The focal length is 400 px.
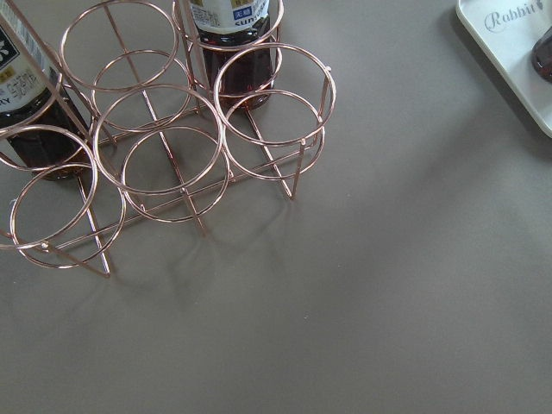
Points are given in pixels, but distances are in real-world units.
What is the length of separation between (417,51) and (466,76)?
0.195 feet

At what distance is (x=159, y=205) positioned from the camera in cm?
37.5

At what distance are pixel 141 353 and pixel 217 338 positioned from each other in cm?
6.3

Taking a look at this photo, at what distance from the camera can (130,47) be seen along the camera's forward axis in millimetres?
439

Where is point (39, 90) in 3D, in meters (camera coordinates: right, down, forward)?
(-0.170, -0.085, 0.287)

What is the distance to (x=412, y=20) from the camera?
0.464m

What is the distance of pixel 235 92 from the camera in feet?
1.225

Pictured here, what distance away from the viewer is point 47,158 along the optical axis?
0.333 m

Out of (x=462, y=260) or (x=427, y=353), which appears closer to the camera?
(x=427, y=353)

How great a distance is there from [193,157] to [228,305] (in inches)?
5.86

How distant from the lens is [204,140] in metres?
0.404

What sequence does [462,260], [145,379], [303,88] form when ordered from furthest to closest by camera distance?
[303,88], [462,260], [145,379]

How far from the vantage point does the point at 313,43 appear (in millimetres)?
448

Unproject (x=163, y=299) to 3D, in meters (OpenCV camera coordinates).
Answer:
(-0.098, 0.079, 0.349)

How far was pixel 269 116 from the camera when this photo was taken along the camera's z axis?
1.358 ft

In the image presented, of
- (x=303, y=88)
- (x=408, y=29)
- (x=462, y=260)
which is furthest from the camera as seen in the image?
(x=408, y=29)

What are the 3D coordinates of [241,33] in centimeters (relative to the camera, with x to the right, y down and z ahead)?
(-2.7, -13.7, 31.1)

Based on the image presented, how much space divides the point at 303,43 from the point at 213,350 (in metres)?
0.333

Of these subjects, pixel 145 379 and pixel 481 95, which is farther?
pixel 481 95

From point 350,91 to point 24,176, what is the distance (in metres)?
0.337

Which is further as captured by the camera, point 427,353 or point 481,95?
point 481,95

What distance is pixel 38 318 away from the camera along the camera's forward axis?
340mm

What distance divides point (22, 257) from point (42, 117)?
0.139 meters
